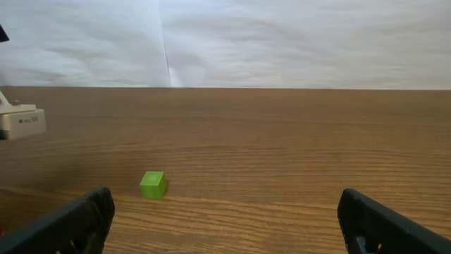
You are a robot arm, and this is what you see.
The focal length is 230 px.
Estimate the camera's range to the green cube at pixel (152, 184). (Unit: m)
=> about 0.310 m
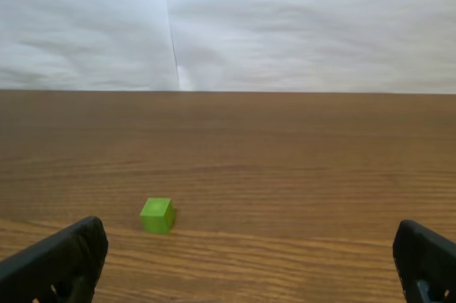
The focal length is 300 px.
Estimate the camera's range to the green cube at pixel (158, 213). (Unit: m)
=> about 0.311 m
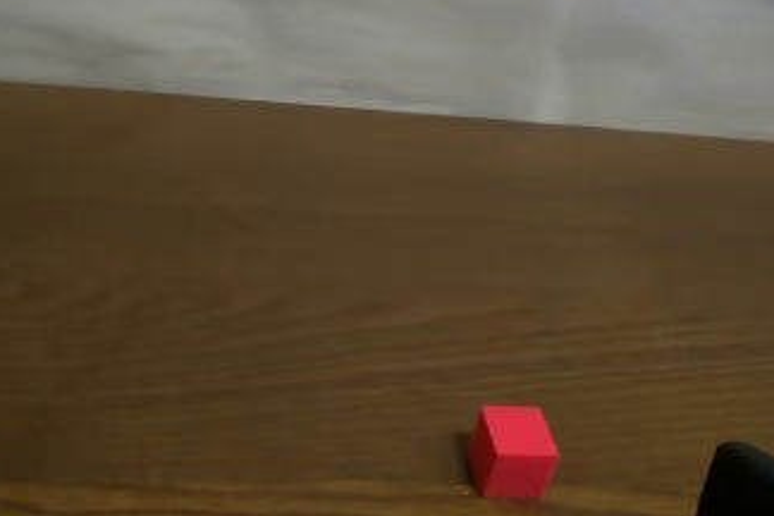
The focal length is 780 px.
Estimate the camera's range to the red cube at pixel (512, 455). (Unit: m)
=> about 0.304 m
